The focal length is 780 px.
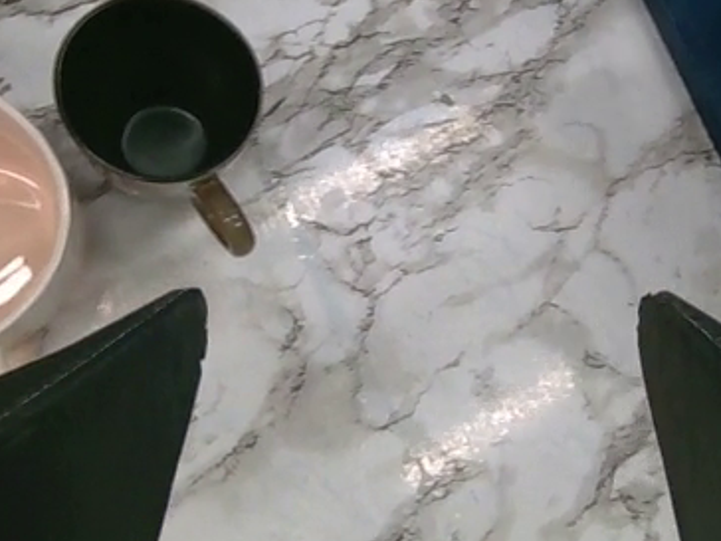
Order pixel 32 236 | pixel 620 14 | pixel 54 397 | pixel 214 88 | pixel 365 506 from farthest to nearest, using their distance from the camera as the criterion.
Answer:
pixel 620 14 > pixel 365 506 > pixel 32 236 > pixel 214 88 > pixel 54 397

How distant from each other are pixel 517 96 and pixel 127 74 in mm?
191

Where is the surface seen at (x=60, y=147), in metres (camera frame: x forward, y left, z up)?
(0.340, 0.126, 0.053)

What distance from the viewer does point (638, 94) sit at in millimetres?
409

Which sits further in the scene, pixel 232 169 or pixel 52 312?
pixel 232 169

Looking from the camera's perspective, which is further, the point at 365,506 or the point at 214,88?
the point at 365,506

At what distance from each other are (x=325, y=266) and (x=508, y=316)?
0.09m

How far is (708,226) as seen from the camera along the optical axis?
0.41 m

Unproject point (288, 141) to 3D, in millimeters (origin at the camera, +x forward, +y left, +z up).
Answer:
(362, 33, 60)

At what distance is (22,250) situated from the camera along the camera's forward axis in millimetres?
331

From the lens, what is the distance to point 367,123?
37.2 cm

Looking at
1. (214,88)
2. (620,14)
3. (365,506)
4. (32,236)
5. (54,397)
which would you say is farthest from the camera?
(620,14)

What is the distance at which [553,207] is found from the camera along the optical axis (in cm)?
39.0

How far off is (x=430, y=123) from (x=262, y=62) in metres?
0.09

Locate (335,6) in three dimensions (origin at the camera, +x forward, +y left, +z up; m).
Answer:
(0.374, 0.012, 0.129)

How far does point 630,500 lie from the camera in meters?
0.39

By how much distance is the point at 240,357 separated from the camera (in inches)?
13.72

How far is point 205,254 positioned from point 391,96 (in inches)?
4.58

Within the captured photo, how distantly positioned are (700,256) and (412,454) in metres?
0.19

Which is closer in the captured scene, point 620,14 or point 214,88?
point 214,88

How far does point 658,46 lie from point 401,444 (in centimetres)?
26.0

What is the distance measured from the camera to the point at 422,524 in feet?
1.18

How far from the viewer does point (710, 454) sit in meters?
0.11
